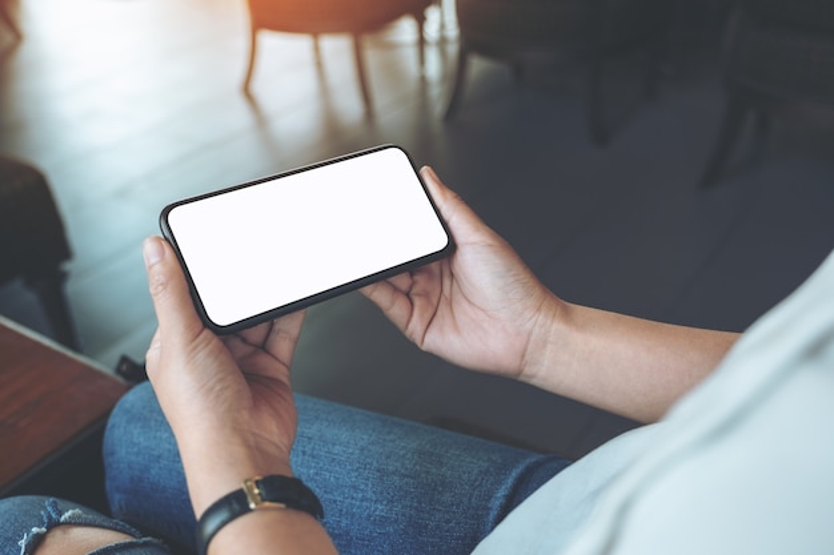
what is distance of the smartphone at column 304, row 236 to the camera 56.8 centimeters
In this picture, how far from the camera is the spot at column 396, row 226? 58.2 centimeters
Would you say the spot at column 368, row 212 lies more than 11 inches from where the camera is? yes
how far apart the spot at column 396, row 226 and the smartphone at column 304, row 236 5.2 centimeters
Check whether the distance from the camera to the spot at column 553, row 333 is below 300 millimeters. no
